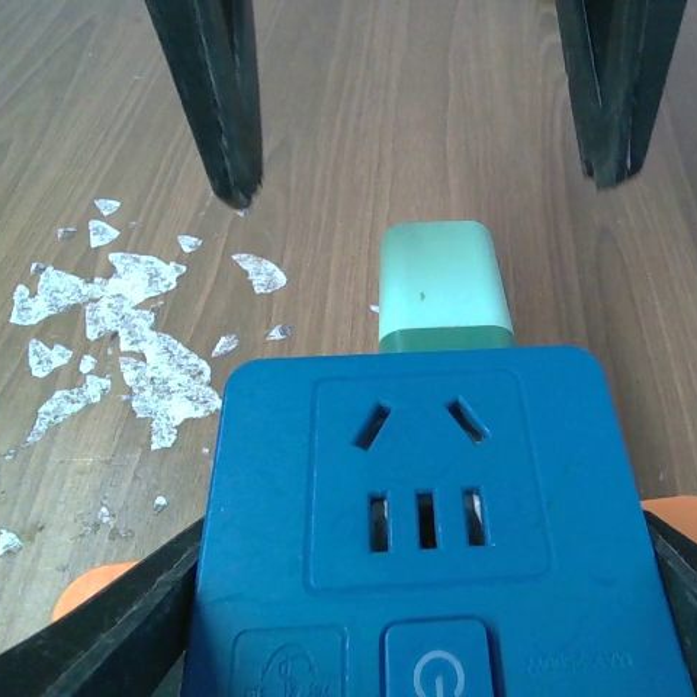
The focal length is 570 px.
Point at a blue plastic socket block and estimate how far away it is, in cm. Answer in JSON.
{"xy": [427, 530], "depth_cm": 7.6}
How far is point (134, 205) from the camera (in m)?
0.244
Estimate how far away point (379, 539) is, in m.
0.075
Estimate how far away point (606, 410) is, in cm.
8.4
